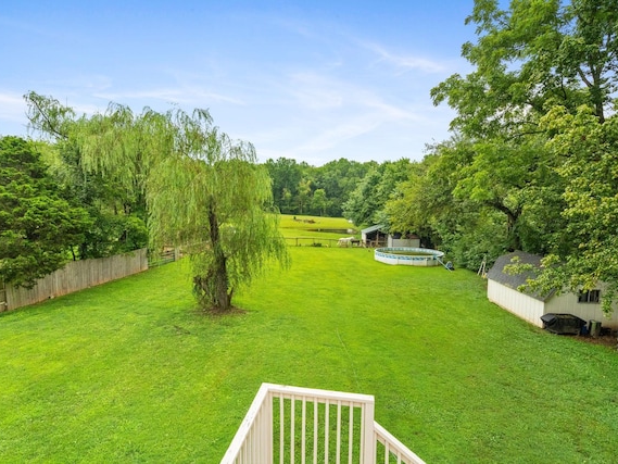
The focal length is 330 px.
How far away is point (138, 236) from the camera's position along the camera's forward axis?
49.4 ft

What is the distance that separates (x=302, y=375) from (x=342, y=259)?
15.4m

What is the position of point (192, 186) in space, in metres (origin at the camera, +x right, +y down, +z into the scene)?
(-3.06, -1.20, 8.63)

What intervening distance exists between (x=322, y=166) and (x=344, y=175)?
11520mm

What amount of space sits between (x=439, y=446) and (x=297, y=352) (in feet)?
11.8

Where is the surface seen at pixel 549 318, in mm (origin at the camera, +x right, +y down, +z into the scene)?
(6858, 2488, 9767)

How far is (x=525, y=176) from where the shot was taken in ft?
32.6

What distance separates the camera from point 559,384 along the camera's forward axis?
674cm

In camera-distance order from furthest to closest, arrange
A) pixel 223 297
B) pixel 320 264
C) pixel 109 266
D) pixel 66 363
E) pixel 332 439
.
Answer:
pixel 320 264
pixel 109 266
pixel 223 297
pixel 66 363
pixel 332 439

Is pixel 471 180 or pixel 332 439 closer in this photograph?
pixel 332 439

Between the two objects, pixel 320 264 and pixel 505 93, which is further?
pixel 320 264

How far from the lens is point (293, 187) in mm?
63592

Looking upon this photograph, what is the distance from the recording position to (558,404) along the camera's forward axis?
5981 millimetres

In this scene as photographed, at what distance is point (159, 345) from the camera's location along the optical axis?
7.75m

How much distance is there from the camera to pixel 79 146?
38.8 ft

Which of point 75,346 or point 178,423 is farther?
point 75,346

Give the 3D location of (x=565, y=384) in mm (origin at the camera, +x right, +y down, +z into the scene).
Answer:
(5057, 3007, 6753)

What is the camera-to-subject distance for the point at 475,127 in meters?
11.2

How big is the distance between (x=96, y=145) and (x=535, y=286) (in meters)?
14.2

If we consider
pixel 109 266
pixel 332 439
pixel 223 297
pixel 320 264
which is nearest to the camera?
pixel 332 439

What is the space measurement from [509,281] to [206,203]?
10.4 m

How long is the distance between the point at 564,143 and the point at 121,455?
9.05 m

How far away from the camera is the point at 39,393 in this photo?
555cm
